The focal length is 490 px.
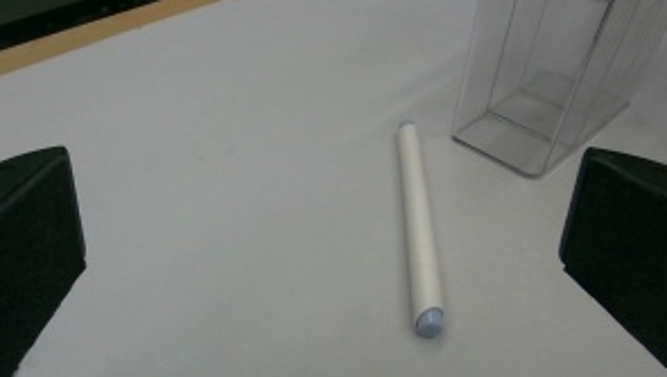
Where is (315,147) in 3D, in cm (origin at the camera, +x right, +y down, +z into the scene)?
(-1.2, -2.5, 30.5)

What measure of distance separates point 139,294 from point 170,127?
0.457ft

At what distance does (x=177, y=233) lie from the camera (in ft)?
0.805

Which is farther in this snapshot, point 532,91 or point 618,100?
point 618,100

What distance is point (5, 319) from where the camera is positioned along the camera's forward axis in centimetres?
6.3

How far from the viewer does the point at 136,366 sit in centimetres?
18.8

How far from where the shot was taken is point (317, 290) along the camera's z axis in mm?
221

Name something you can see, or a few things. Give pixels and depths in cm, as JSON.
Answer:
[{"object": "pen", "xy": [417, 224], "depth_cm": 24.0}, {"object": "box", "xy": [564, 50], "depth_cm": 24.0}]

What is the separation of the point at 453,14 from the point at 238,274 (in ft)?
1.165

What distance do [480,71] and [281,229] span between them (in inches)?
5.45

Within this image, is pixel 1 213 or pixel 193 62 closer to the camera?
pixel 1 213

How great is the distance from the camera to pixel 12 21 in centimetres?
150.1

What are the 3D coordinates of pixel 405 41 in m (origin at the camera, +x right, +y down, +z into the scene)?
(0.061, -0.126, 0.426)

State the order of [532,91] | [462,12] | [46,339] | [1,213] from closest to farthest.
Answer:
[1,213] < [46,339] < [532,91] < [462,12]

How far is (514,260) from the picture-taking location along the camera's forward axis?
23.9 cm

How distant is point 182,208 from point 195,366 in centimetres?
9.6

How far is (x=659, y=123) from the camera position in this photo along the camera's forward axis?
335 mm

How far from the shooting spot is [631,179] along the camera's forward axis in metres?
0.067
